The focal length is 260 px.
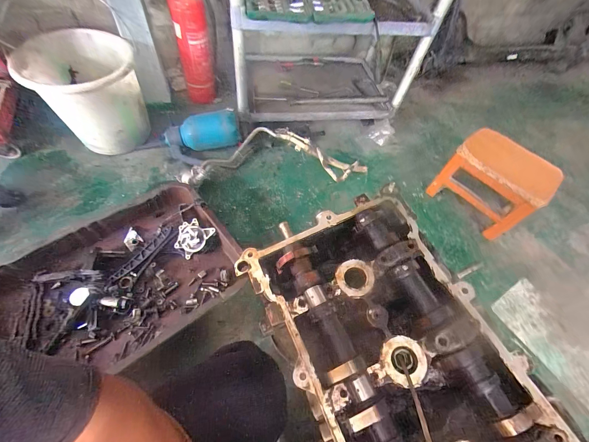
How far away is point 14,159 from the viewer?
2.931 feet

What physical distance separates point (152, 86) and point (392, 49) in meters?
1.258

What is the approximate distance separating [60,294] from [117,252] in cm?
16.5

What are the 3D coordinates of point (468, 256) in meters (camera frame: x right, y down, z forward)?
(0.633, 0.129, 0.961)

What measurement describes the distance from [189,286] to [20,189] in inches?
27.14

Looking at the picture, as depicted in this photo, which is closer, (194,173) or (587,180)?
(194,173)

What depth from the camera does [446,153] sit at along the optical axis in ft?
3.890

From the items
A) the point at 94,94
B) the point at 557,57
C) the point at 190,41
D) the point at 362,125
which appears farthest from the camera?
the point at 557,57

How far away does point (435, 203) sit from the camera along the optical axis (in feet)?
3.434

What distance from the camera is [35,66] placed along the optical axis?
2.493 ft

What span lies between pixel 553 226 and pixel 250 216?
1199 millimetres

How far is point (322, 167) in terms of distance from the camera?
1021 mm

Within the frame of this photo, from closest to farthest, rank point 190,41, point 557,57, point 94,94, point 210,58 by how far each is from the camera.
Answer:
point 94,94 → point 190,41 → point 210,58 → point 557,57

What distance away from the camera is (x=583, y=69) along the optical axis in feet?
5.665

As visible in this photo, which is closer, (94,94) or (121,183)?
(94,94)

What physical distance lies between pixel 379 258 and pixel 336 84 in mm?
1137

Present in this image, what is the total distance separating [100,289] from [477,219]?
1.247 meters

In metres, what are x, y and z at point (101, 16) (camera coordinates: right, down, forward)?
(-0.662, -0.701, 0.906)

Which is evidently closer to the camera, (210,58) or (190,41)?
(190,41)

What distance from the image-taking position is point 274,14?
75.8 cm

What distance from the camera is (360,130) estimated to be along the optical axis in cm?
115.9

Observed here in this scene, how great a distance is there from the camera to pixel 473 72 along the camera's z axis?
1543mm

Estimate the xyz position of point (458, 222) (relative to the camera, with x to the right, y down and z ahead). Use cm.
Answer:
(61.6, 0.5, 99.2)
